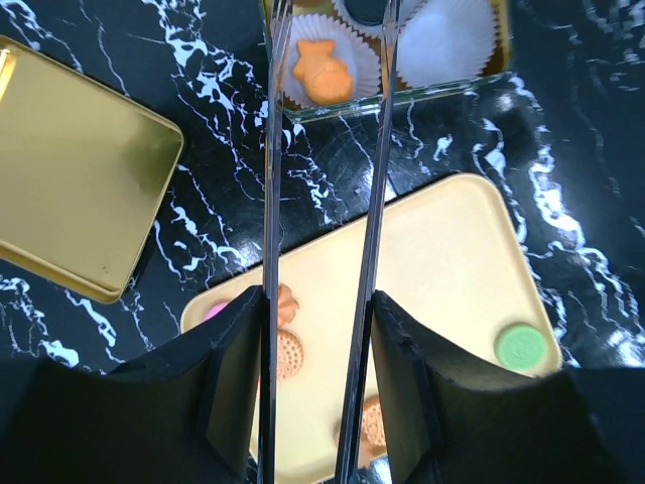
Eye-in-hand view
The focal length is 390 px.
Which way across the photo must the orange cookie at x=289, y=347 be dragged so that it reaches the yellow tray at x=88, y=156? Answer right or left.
left
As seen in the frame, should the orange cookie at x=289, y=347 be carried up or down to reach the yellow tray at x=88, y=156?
up
